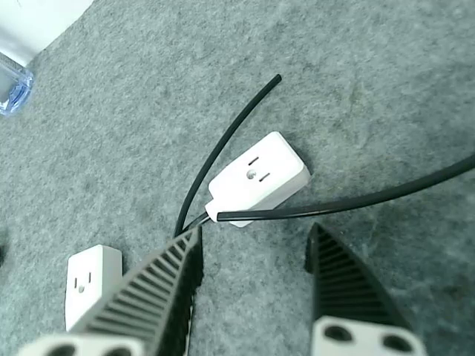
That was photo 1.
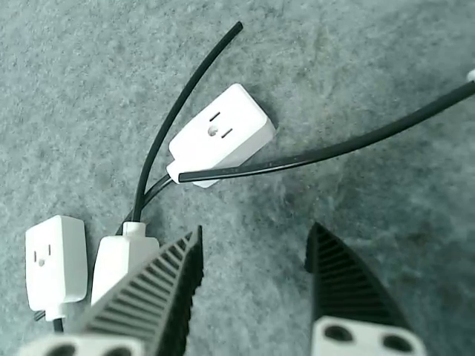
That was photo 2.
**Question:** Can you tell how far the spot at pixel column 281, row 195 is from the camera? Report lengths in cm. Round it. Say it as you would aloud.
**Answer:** sixteen centimetres

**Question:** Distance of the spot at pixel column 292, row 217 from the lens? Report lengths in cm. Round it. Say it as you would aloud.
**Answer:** sixteen centimetres

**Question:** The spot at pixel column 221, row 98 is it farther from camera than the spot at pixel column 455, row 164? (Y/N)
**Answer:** Y

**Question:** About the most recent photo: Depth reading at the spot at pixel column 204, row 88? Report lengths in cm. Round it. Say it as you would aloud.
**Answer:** twenty centimetres

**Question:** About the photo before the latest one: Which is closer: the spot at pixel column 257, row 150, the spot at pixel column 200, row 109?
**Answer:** the spot at pixel column 257, row 150

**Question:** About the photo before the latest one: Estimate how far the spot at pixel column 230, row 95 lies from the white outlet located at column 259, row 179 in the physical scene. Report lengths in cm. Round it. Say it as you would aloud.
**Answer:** eight centimetres

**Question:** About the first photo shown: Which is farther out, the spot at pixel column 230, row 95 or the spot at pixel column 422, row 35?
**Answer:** the spot at pixel column 230, row 95

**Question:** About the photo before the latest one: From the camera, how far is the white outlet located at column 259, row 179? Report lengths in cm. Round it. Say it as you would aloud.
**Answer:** seventeen centimetres

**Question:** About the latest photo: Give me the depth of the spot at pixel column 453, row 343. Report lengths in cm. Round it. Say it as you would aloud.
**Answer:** twelve centimetres

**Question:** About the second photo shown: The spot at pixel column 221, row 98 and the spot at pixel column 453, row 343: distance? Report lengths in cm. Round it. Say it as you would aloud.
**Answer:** fourteen centimetres

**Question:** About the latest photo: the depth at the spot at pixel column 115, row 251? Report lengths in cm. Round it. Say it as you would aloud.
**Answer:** sixteen centimetres

